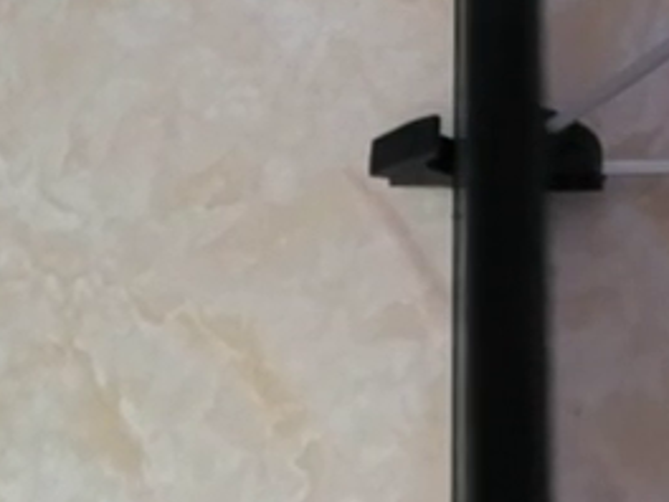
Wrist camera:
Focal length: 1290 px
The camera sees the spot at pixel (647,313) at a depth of 39.9 centimeters.
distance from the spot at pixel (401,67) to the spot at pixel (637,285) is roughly 11.4 centimeters
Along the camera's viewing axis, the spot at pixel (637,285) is 40.2 centimeters out.
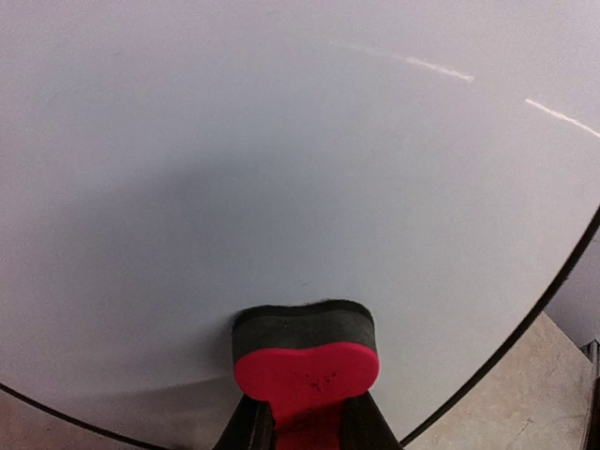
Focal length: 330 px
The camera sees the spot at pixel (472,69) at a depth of 6.2 centimeters.
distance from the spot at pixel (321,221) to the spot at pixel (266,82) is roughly 3.4 centimeters
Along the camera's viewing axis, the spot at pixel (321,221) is 7.7 centimeters out.
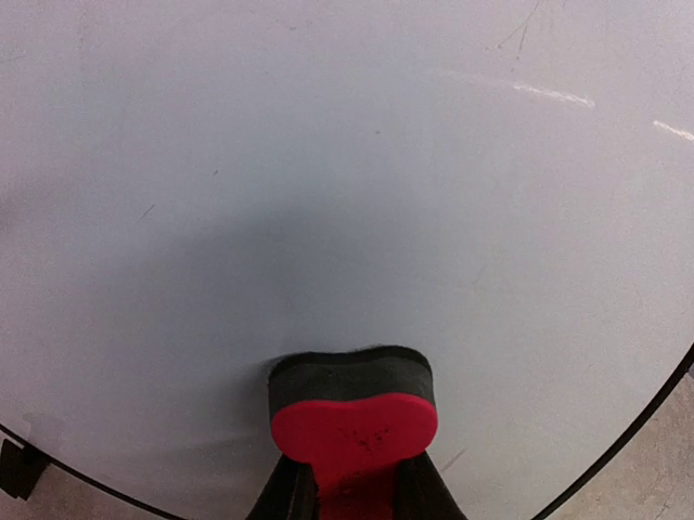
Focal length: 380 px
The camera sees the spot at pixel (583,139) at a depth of 6.2 centimeters.
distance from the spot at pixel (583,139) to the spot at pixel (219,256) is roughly 7.6 centimeters
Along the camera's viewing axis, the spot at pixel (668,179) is 6.3 centimeters out.
